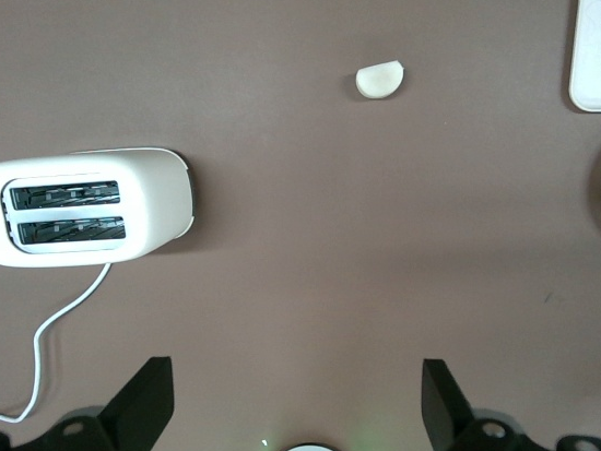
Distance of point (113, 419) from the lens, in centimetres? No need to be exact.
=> About 12 centimetres.
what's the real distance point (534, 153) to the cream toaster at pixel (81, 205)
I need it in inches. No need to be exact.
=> 24 inches
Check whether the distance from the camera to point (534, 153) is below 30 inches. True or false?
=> True
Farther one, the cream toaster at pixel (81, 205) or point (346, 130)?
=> Looks like point (346, 130).
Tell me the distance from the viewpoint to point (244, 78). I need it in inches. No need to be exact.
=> Somewhere near 24 inches.
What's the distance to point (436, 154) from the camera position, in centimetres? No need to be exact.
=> Point (436, 154) sits about 60 centimetres away.
